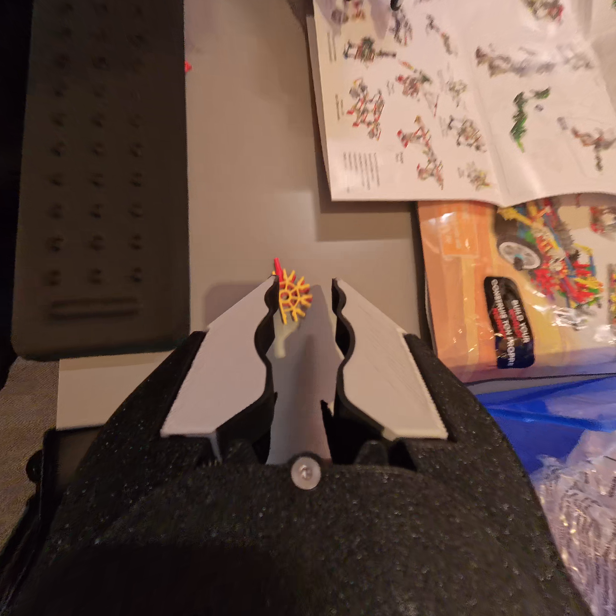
1. the surface at (63, 445) further than 40 cm from cam
True or false?
False
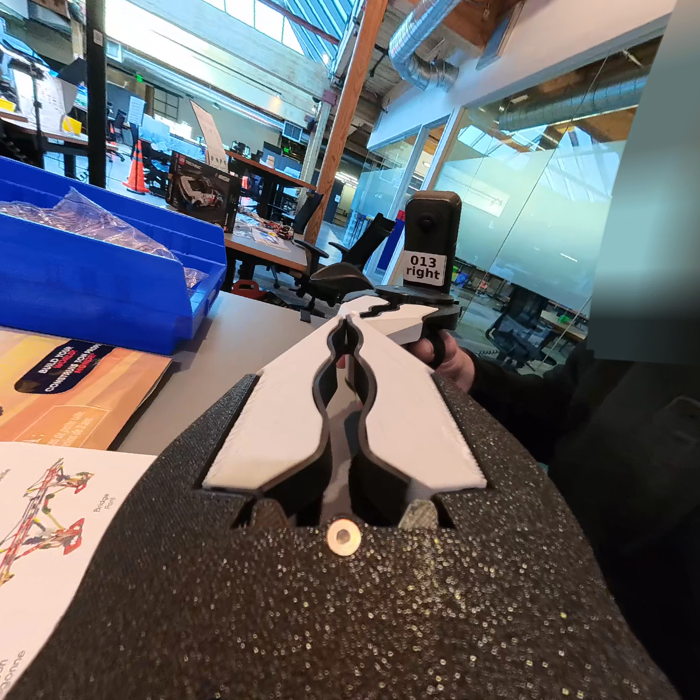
2. the surface at (166, 466) further than 4.2 cm from cam
True or false?
True
